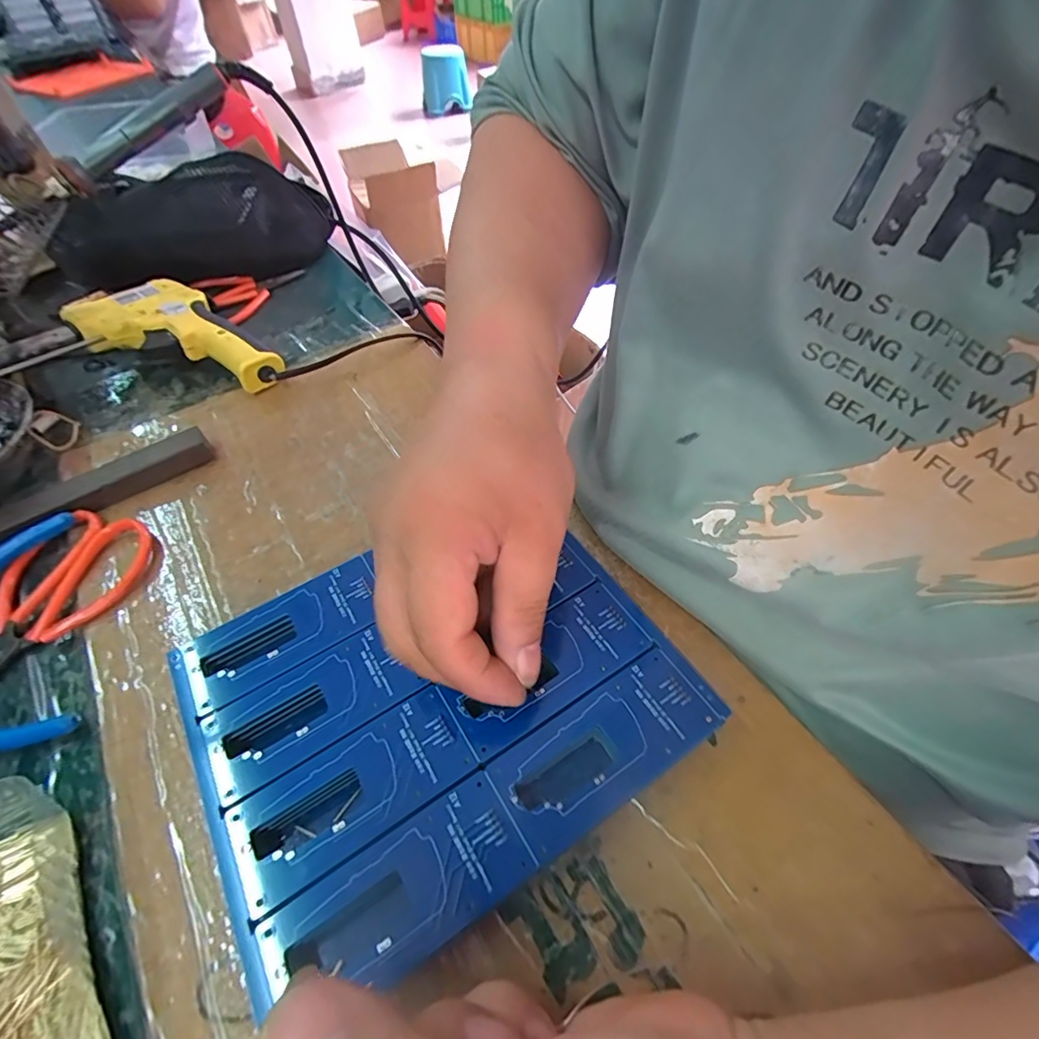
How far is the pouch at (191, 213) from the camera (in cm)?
48.8
